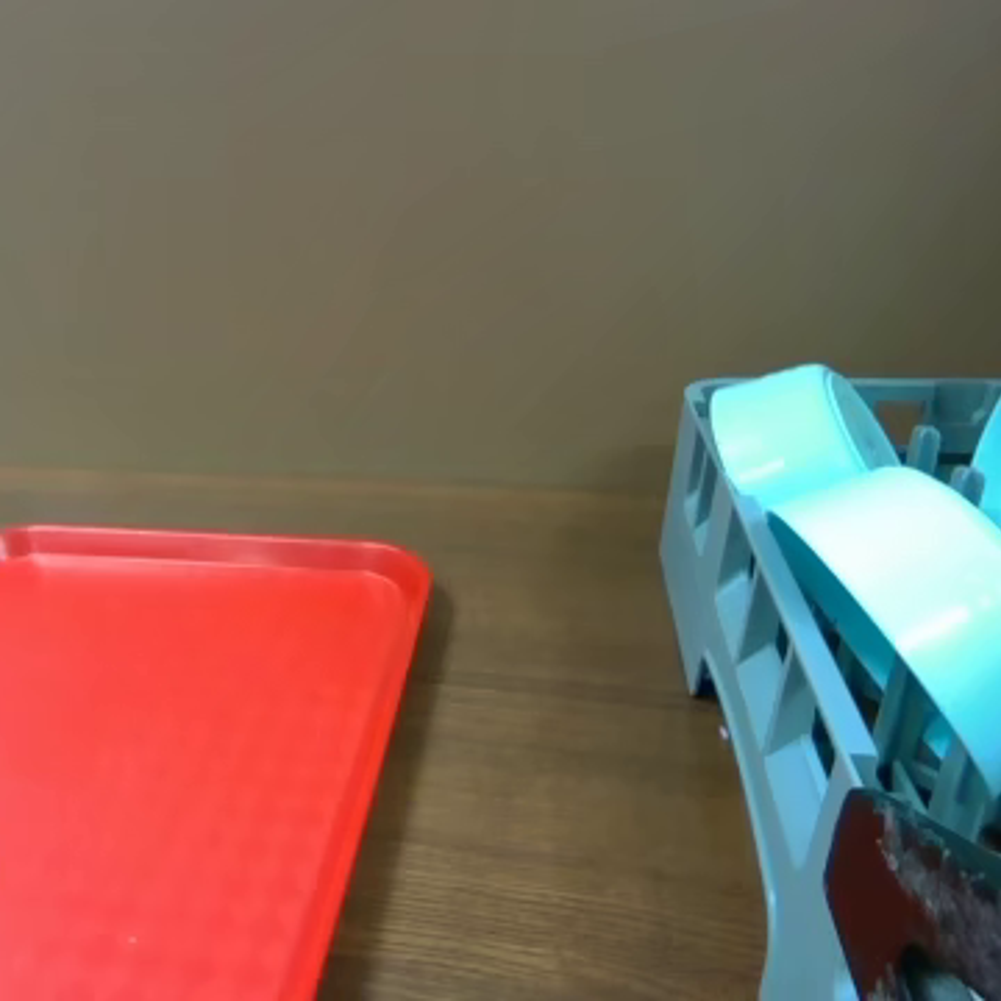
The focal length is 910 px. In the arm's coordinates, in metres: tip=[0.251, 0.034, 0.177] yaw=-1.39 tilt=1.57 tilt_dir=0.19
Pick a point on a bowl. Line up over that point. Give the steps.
Bowl: pixel (935, 599)
Where the gripper would land: below the image
Offset right in the image ≈ 0.155 m
Offset up in the image ≈ 0.160 m
Image right, in the arm's axes = (cos(yaw), sin(yaw)) = (cos(-1.39), sin(-1.39)) = (0.180, -0.984)
Image up, in the arm's axes = (-sin(yaw), cos(yaw)) = (0.984, 0.180)
Move = offset right × image right + offset up × image up = 0.155 × (0.180, -0.984) + 0.160 × (0.984, 0.180) = (0.185, -0.124) m
New position = tip + move = (0.251, 0.034) + (0.185, -0.124) = (0.436, -0.090) m
Length of the move = √(0.185² + (-0.124)²) = 0.223 m
Lined up before moving (within 0.02 m)? 0.223 ≥ 0.02, so no
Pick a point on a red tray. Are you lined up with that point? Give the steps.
Red tray: pixel (137, 679)
Where the gripper would land: below the image
Offset right in the image ≈ -0.137 m
Offset up in the image ≈ 0.289 m
Image right, in the arm's axes = (cos(yaw), sin(yaw)) = (cos(-1.39), sin(-1.39)) = (0.180, -0.984)
Image up, in the arm's axes = (-sin(yaw), cos(yaw)) = (0.984, 0.180)
Move = offset right × image right + offset up × image up = -0.137 × (0.180, -0.984) + 0.289 × (0.984, 0.180) = (0.260, 0.187) m
New position = tip + move = (0.251, 0.034) + (0.260, 0.187) = (0.511, 0.221) m
Length of the move = √(0.260² + 0.187²) = 0.320 m
Lined up (within 0.02 m)? 0.320 ≥ 0.02, so no
